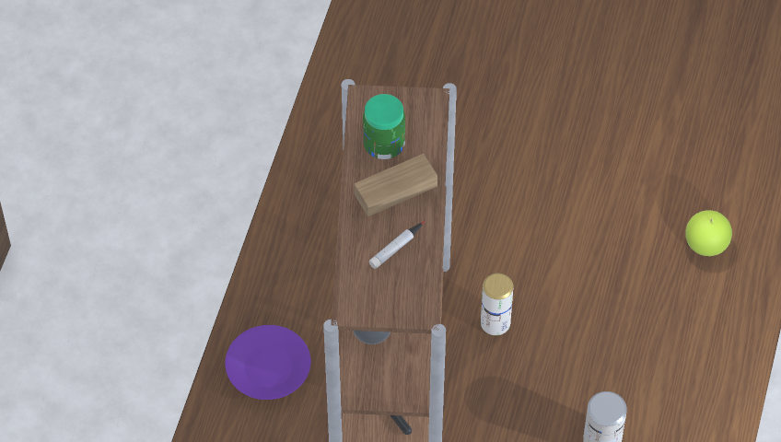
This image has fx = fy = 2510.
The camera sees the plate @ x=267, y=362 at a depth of 4.4 metres.
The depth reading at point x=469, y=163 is 4.6 metres.
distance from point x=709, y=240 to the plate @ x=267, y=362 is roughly 0.8 metres
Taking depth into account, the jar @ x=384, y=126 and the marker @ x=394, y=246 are 0.2 metres apart.
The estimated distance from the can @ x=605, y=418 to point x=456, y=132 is 0.7 metres.
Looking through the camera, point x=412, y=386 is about 4.1 metres away.
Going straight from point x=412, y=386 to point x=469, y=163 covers 0.7 metres.
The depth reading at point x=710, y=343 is 4.4 metres.
